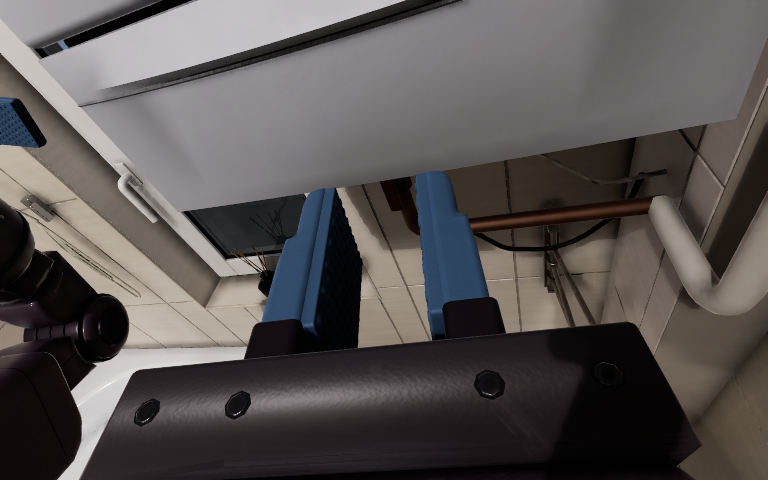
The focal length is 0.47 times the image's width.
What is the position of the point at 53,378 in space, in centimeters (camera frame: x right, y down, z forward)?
(-38.7, 16.2, 43.6)

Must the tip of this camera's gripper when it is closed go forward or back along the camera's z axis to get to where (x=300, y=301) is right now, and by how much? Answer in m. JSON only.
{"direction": "back", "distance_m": 0.044}

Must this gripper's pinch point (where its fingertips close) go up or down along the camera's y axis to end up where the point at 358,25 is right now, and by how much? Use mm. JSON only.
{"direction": "up", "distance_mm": 107}

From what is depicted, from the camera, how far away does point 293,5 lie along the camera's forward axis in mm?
195

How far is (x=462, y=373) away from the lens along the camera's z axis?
61 mm

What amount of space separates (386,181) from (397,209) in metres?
0.043

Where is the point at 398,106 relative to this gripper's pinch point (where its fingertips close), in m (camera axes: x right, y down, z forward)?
(0.008, -0.076, 0.097)

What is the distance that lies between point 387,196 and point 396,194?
1.1 cm

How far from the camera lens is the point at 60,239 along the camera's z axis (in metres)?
0.885

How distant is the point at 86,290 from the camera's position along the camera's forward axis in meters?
0.529

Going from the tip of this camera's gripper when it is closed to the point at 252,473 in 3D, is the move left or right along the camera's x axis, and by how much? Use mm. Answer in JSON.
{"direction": "left", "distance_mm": 21}

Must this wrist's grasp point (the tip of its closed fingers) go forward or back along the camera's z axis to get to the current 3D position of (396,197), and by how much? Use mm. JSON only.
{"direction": "forward", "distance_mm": 303}

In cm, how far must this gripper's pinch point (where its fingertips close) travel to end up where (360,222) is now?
64.0

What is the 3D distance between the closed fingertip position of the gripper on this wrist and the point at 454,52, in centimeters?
12.4

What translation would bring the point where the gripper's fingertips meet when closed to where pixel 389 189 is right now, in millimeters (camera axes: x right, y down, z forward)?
(6, -52, 295)

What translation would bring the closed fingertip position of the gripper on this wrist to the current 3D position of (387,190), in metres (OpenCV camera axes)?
(0.003, -0.051, 0.297)

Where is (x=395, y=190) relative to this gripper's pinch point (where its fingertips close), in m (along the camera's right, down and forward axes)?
(0.013, -0.051, 0.296)

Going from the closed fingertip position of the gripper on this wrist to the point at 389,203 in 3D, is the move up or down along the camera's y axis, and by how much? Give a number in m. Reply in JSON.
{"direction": "up", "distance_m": 0.037}

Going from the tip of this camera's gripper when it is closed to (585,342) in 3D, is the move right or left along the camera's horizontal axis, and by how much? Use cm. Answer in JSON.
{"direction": "right", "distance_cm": 3.2}

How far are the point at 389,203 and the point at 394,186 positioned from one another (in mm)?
26
